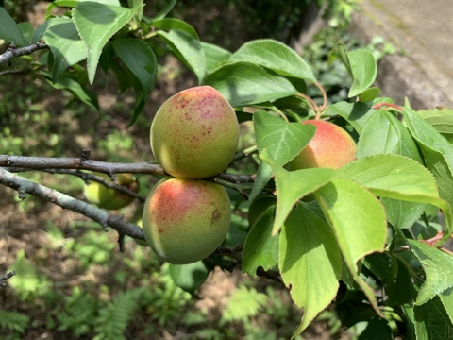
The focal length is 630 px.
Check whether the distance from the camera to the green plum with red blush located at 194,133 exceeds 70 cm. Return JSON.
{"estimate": false}

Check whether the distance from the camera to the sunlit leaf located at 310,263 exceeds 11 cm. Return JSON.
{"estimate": true}

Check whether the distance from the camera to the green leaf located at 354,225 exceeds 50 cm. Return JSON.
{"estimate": false}

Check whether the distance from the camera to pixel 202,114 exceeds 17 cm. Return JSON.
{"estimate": true}

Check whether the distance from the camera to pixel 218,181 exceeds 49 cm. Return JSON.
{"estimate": false}

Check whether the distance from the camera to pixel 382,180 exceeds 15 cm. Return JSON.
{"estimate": true}

